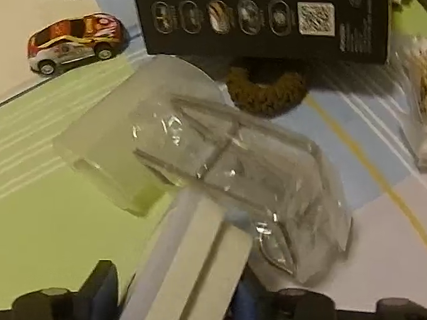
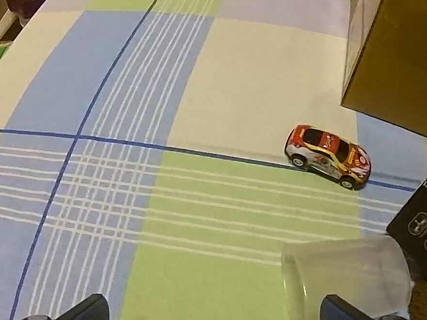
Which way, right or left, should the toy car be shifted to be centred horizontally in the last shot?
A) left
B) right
A) left
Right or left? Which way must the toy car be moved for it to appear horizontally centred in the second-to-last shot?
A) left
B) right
B) right
